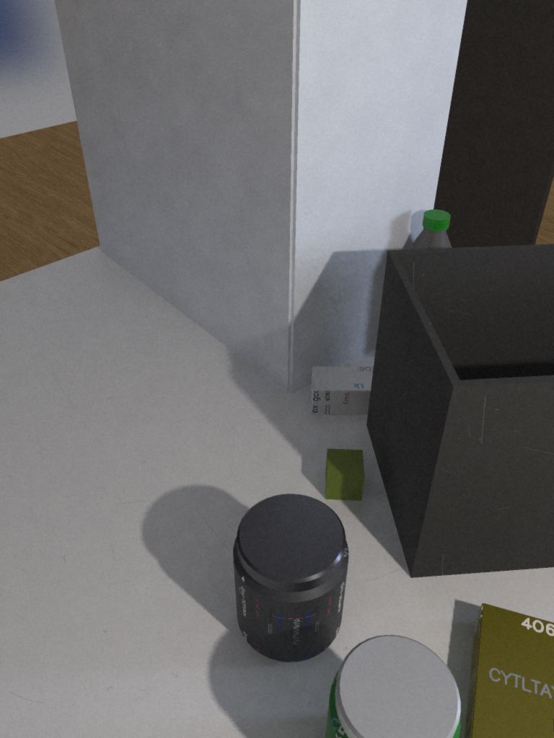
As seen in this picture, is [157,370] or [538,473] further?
[157,370]

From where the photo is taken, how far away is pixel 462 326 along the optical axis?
63.9cm

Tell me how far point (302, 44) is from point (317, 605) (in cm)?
45.0

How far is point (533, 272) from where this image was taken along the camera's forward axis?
0.606m

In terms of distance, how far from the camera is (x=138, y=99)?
765 mm

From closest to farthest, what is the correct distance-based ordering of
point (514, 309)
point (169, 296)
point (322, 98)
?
point (322, 98) < point (514, 309) < point (169, 296)

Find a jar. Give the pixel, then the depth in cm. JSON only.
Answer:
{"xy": [290, 576], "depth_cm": 43.9}

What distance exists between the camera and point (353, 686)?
14.75 inches

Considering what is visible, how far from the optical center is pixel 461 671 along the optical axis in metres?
0.497

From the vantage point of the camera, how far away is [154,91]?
0.729 metres

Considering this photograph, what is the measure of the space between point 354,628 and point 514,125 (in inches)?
87.78

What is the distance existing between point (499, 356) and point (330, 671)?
1.177 feet

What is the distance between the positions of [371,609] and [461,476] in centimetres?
14.6

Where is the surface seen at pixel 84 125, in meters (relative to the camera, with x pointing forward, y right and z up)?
(0.913, -0.278, 0.352)

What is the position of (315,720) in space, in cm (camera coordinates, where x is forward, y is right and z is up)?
(46.8, 2.9, -26.0)

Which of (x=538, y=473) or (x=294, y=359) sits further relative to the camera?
(x=294, y=359)

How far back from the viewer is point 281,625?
1.526ft

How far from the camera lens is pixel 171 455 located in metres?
0.683
